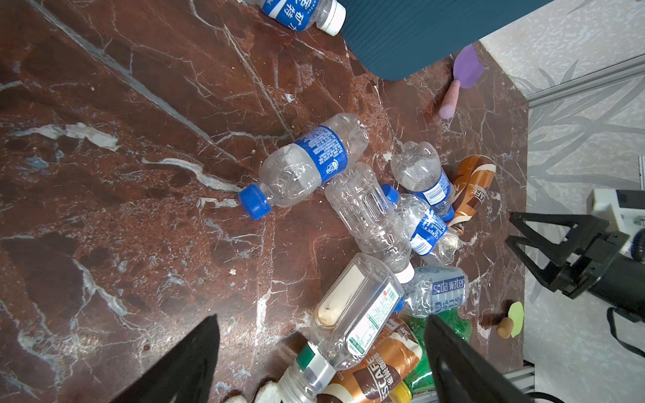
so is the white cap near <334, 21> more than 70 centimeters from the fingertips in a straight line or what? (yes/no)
No
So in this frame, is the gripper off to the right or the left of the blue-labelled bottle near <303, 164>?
right
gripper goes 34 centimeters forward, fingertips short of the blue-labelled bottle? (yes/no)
No
